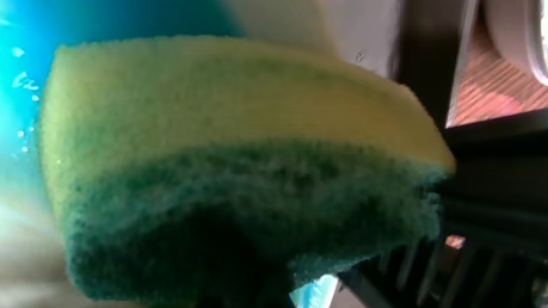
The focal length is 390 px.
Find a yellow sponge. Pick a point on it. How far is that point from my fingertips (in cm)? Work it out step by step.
Where the fingertips would meet: at (244, 297), depth ≈ 9.5 cm
Yellow sponge: at (236, 159), depth ≈ 6.2 cm
Forward = object depth - fingertip depth = 6.2 - 9.5 = -3.3 cm
Right of the fingertips ≈ -0.1 cm
Down from the fingertips ≈ -3.4 cm
Straight-line distance = √(forward² + right² + down²) = √((-3.3)² + (-0.1)² + (-3.4)²) = 4.7 cm
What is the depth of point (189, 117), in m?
0.06
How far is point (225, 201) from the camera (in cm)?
6.7
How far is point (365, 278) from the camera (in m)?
0.09
